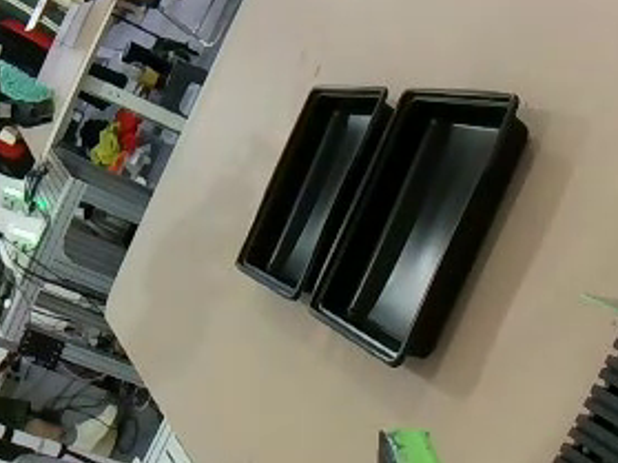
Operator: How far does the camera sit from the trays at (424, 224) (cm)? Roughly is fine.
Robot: 58 cm
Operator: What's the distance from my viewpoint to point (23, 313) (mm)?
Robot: 2547 mm
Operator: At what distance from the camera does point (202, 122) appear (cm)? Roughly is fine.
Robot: 110 cm
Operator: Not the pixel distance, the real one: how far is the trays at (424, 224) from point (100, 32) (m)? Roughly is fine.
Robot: 2.04 m
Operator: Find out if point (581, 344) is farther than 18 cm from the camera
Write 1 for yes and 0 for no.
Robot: 1
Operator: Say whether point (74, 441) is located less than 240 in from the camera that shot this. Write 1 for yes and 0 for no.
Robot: 1
